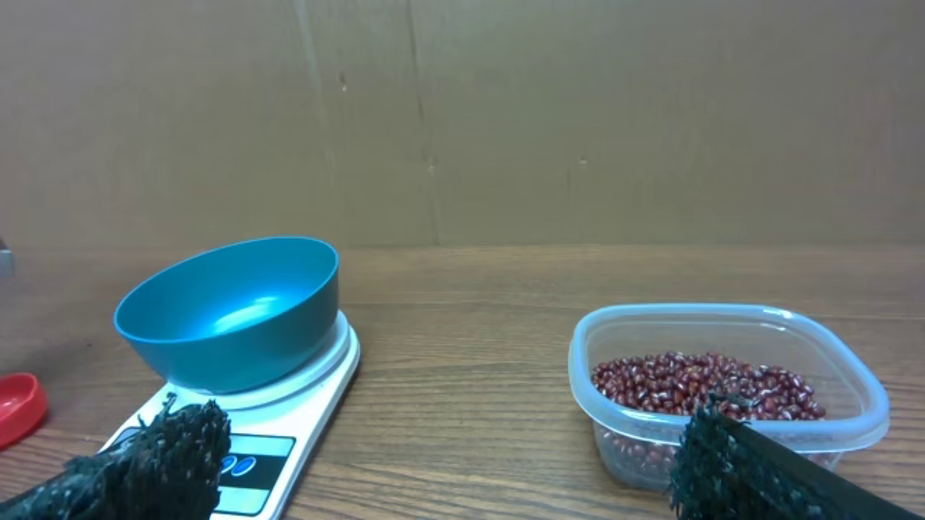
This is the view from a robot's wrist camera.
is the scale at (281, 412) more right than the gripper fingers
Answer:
No
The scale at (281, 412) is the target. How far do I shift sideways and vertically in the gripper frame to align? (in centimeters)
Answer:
Move the gripper 13.2 centimeters left and 17.5 centimeters down.
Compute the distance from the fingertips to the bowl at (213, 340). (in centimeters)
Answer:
approx 26.0 centimeters
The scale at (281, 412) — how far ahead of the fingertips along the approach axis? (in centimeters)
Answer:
Still 19.3 centimeters.
